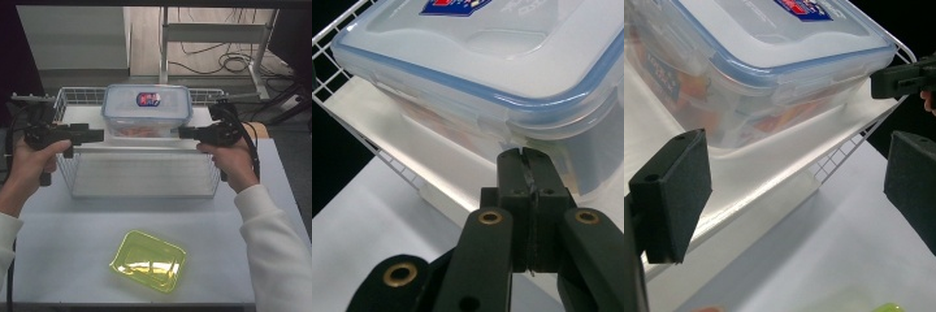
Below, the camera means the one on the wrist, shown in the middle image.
From this vantage point, how far off is the point at <432, 99>? Tell me briefly.

Approximately 10.9 centimeters.

Which one is closer up, the point at <549, 299> or the container located at <515, 58>? Tell me briefly.

Closer: the container located at <515, 58>

Work out how far the container located at <515, 58> is from the point at <549, 299>. Answer in a sentence.

I get 27.3 centimeters.

